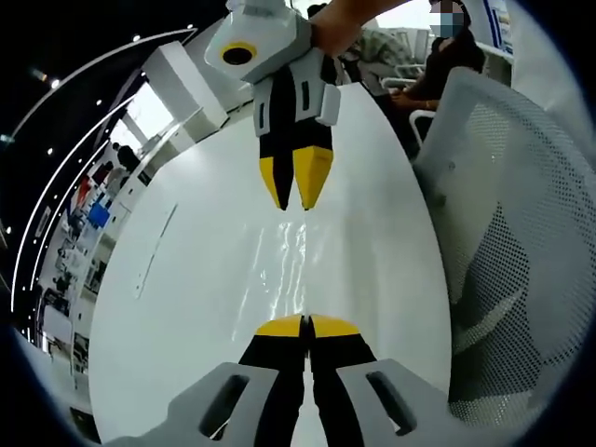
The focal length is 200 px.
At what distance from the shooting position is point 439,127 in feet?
0.622

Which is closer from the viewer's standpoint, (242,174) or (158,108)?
(242,174)

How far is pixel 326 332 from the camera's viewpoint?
3.32 inches

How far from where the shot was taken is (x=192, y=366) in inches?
7.89

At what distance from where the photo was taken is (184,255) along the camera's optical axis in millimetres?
344

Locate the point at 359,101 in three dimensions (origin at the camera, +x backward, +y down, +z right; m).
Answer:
(-0.433, -0.328, 0.149)

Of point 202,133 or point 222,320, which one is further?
point 202,133

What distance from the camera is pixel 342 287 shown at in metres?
0.202

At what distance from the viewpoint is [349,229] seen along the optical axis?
0.783ft

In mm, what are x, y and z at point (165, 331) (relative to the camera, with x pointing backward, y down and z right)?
(-254, 194, -253)

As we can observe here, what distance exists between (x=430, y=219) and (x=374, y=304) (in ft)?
0.395

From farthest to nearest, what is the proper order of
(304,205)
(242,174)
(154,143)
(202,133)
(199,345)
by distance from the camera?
1. (202,133)
2. (154,143)
3. (242,174)
4. (199,345)
5. (304,205)

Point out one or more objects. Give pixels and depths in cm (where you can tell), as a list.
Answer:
- white table (186,279): 30.2 cm
- clear resealable bag (291,270)
- white mesh chair (517,251)

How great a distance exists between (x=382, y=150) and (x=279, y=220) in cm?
20.5

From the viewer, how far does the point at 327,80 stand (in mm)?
122

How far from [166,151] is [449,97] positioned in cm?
322.3

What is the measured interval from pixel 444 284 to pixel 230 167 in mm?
506

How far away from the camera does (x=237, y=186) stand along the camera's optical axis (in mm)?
400
